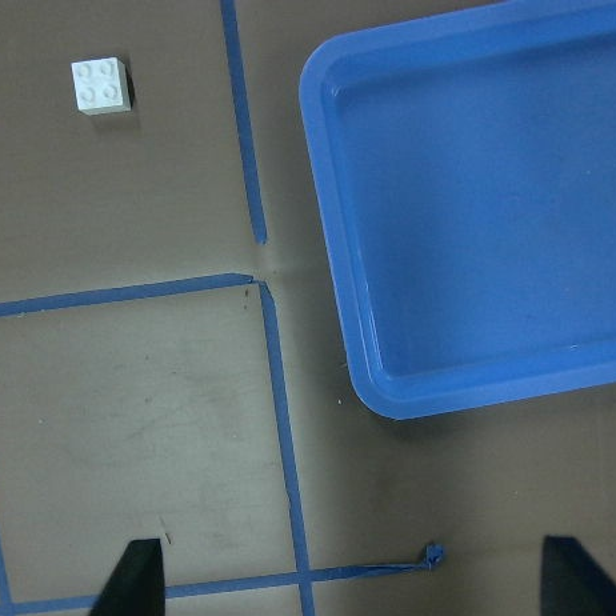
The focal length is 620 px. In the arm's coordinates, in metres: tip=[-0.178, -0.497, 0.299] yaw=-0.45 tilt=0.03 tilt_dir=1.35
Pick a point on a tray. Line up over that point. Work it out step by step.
Tray: pixel (519, 154)
Going straight down, the gripper lands at: (330, 365)
Gap right in the picture ≈ 0.138 m
Gap up in the picture ≈ 0.152 m
Picture right, in the arm's axes = (cos(yaw), sin(yaw)) = (cos(-0.45), sin(-0.45)) = (0.900, -0.435)
Picture up, in the arm's axes = (-sin(yaw), cos(yaw)) = (0.435, 0.900)
Move = gap right × picture right + gap up × picture up = 0.138 × (0.900, -0.435) + 0.152 × (0.435, 0.900) = (0.190, 0.077) m
Goal = tip + move = (-0.178, -0.497) + (0.190, 0.077) = (0.012, -0.420) m
Length of the move = √(0.190² + 0.077²) = 0.205 m
Lined up to begin with (within 0.02 m)? 0.205 ≥ 0.02, so no
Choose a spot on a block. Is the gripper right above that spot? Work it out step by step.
Block: pixel (100, 86)
Going straight down, the gripper lands at: (330, 365)
Gap right in the picture ≈ -0.156 m
Gap up in the picture ≈ 0.202 m
Picture right, in the arm's axes = (cos(yaw), sin(yaw)) = (cos(-0.45), sin(-0.45)) = (0.900, -0.435)
Picture up, in the arm's axes = (-sin(yaw), cos(yaw)) = (0.435, 0.900)
Move = gap right × picture right + gap up × picture up = -0.156 × (0.900, -0.435) + 0.202 × (0.435, 0.900) = (-0.053, 0.250) m
Goal = tip + move = (-0.178, -0.497) + (-0.053, 0.250) = (-0.231, -0.247) m
Length of the move = √((-0.053)² + 0.250²) = 0.256 m
Lined up (within 0.02 m)? 0.256 ≥ 0.02, so no
